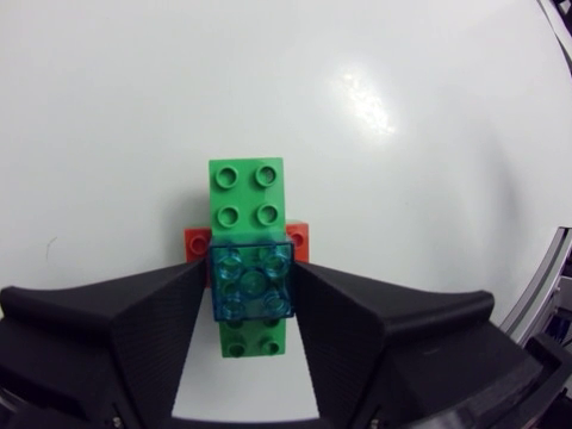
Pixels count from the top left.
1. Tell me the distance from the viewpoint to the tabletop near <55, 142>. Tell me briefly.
In this image, the depth of the tabletop near <55, 142> is roughly 5.2 inches.
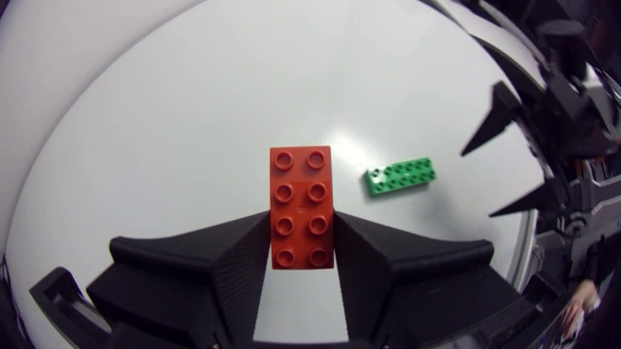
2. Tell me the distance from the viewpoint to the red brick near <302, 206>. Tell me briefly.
In this image, the depth of the red brick near <302, 206> is roughly 4.3 inches.
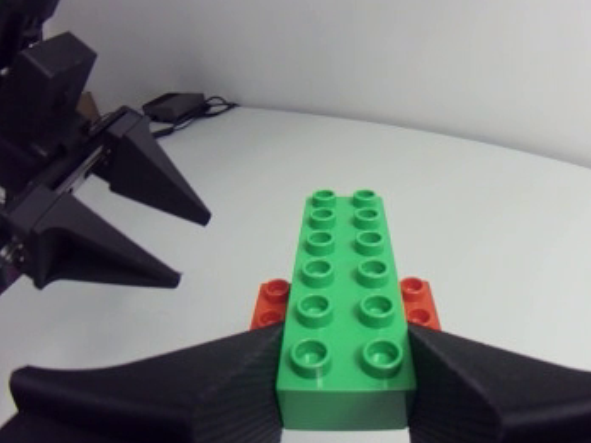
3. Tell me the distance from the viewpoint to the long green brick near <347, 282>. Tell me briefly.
In this image, the depth of the long green brick near <347, 282> is roughly 4.5 inches.
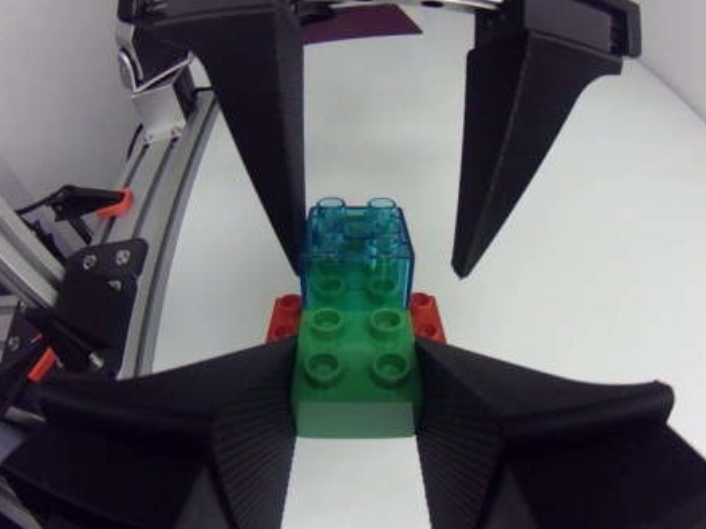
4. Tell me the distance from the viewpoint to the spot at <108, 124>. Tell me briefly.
In this image, the depth of the spot at <108, 124> is roughly 50.7 inches.
